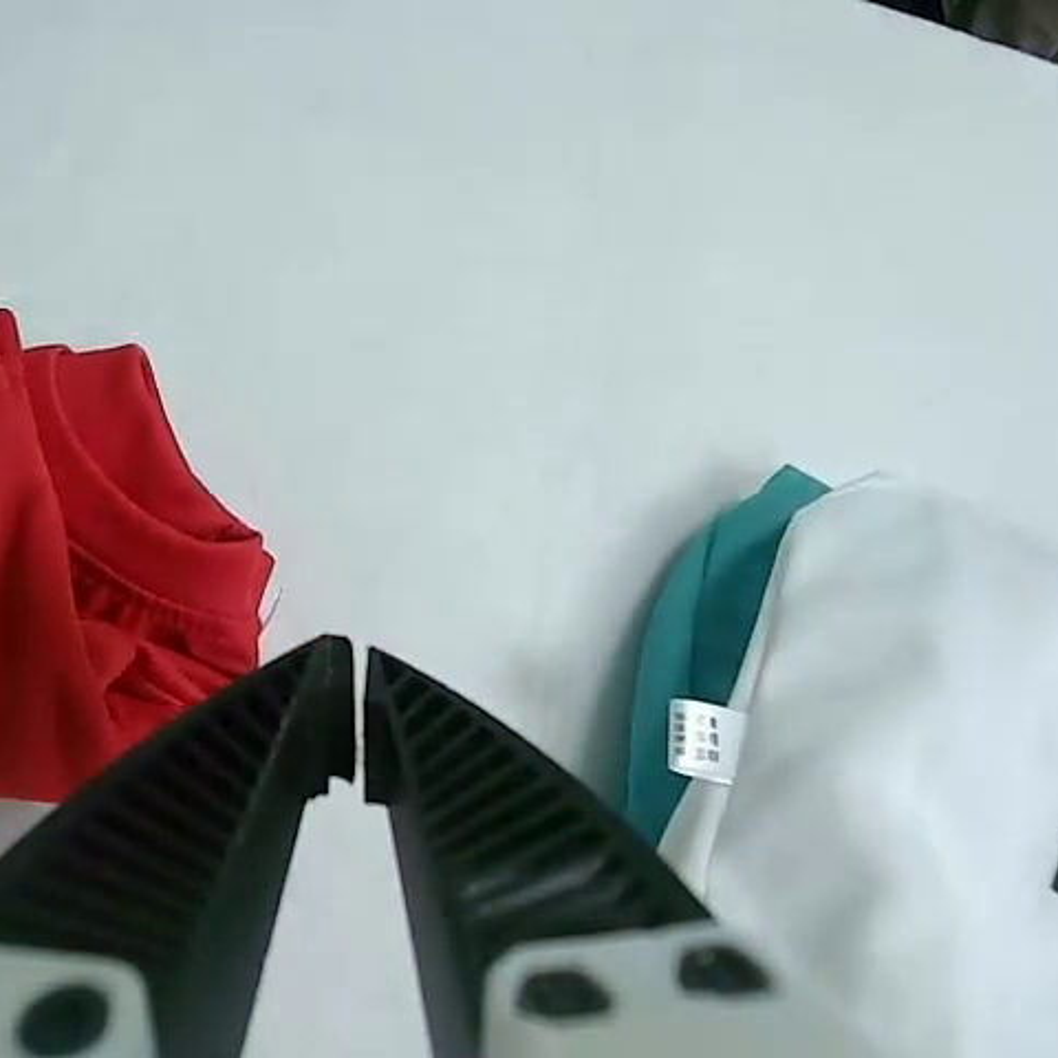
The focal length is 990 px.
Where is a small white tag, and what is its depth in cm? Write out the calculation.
Pixel: (695, 739)
Opposite edges: (695, 780), (710, 704)
Apparent span = sqrt((710 - 695)**2 + (780 - 704)**2) = 77 px
True span ~ 1.5 cm
Depth = focal length * true span / apparent span = 990 * 1.5 / 77 = 19.3 cm
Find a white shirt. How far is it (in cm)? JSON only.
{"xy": [915, 730], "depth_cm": 19.4}
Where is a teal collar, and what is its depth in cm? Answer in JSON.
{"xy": [695, 640], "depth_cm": 23.0}
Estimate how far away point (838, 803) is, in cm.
18.6
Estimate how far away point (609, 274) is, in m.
0.286
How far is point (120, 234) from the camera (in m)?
0.255
